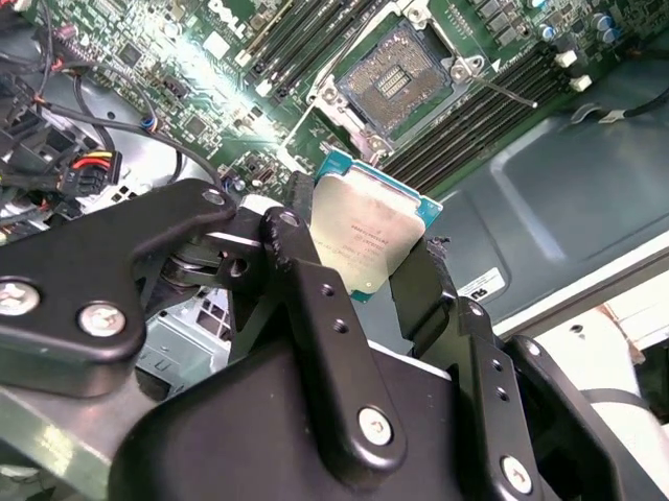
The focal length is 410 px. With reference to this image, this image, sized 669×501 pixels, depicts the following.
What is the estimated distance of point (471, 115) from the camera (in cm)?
28.4

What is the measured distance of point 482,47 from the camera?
0.261 meters

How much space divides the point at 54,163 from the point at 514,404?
261 millimetres

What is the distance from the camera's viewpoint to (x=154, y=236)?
81 mm

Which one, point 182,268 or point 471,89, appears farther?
point 471,89

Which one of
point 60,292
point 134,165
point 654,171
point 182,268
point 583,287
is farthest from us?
point 134,165

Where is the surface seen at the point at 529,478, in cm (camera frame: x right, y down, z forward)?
(3.2, 3.8, 6.7)

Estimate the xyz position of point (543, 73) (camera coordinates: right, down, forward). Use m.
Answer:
(0.136, -0.114, 0.266)

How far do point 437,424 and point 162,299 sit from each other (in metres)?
0.066

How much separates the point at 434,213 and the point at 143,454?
119 millimetres

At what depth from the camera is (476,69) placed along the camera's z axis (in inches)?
10.53

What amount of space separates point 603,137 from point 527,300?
0.393 feet

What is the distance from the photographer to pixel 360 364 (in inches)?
2.81

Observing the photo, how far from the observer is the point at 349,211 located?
14.3cm

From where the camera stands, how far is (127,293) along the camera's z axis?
0.217ft

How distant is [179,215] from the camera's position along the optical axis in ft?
0.296

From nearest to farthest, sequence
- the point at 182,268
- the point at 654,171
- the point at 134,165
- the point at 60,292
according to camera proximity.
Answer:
1. the point at 60,292
2. the point at 182,268
3. the point at 654,171
4. the point at 134,165

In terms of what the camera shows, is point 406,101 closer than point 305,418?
No

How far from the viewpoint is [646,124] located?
0.735 feet

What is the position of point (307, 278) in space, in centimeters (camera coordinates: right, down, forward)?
(-0.5, 0.6, 8.6)

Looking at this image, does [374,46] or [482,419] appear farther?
[374,46]

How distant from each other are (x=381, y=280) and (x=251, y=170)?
0.186 meters

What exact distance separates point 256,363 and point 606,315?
1.444 feet
